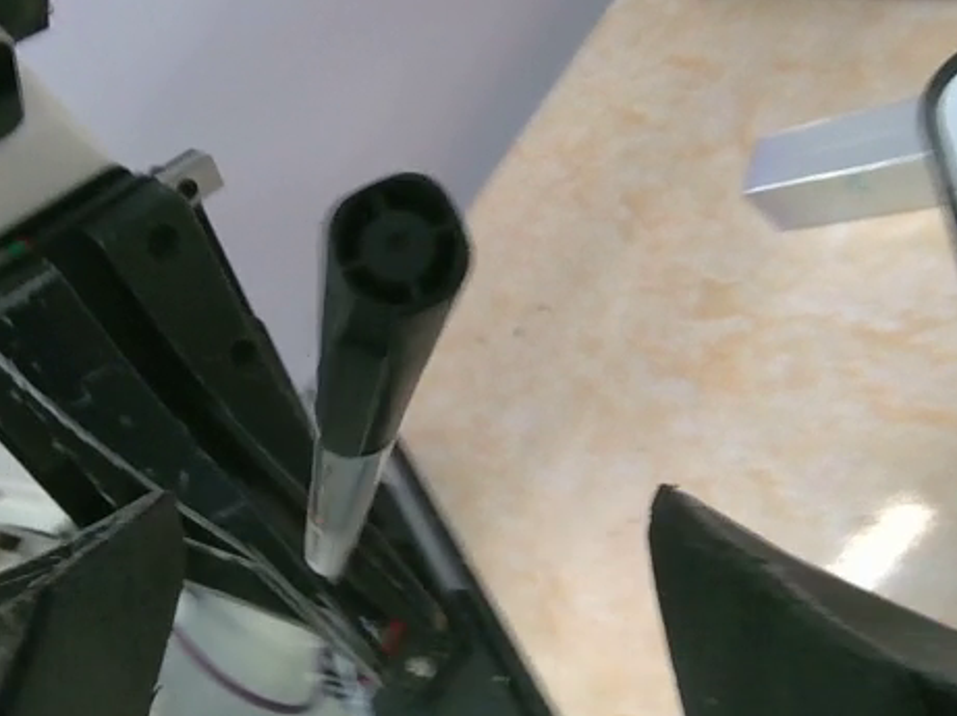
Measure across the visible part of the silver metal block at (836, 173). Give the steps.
Real size ≈ 5.4 cm
Edges: (827, 121), (845, 221)
Size in pixels = √((845 − 827)² + (221 − 121)²) = 102 px
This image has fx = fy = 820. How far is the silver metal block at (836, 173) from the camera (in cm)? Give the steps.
Depth = focal length × real size / size in pixels = 820 × 5.4 / 102 = 43.4 cm
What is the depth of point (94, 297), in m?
0.178
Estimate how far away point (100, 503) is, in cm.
21.8
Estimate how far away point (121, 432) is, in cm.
17.8
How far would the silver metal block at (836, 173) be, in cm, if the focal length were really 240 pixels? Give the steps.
Depth = focal length × real size / size in pixels = 240 × 5.4 / 102 = 12.7 cm
